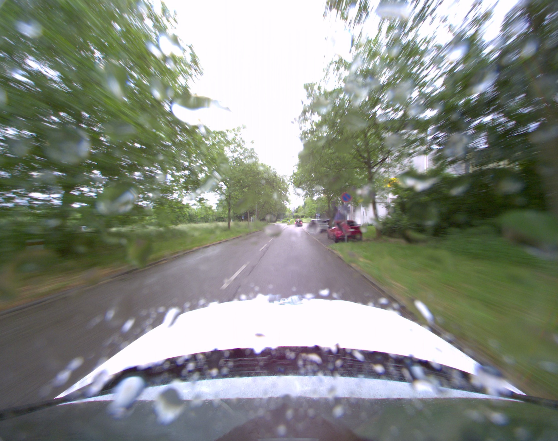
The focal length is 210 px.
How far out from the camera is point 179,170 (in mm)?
13734

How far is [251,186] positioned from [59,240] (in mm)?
18089

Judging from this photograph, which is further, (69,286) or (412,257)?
(412,257)

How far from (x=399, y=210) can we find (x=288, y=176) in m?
13.4

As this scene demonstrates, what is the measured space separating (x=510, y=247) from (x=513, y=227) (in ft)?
12.9

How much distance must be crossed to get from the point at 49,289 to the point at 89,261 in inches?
105

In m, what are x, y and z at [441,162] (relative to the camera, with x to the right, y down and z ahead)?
(10.69, -3.78, 14.11)

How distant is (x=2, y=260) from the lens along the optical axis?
614 cm

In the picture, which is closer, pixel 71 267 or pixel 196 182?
pixel 71 267

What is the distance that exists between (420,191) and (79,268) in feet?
48.9

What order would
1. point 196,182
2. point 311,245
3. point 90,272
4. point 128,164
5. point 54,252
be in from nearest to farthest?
point 90,272 < point 128,164 < point 54,252 < point 311,245 < point 196,182

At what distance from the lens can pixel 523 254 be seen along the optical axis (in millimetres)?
5247

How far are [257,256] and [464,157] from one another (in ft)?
38.4

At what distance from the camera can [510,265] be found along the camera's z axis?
5.22 meters

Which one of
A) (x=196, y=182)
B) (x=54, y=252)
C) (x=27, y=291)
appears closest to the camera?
(x=27, y=291)

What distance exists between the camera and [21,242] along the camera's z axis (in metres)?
6.62

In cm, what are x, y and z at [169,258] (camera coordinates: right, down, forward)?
(-469, 161, 864)

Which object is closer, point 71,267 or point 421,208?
point 71,267

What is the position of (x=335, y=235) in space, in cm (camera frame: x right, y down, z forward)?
(336, 100, 1339)

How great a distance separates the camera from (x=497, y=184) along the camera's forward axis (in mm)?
10231

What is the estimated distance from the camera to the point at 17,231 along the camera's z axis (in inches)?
296

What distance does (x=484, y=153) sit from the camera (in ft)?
31.0

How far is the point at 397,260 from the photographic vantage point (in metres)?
6.73
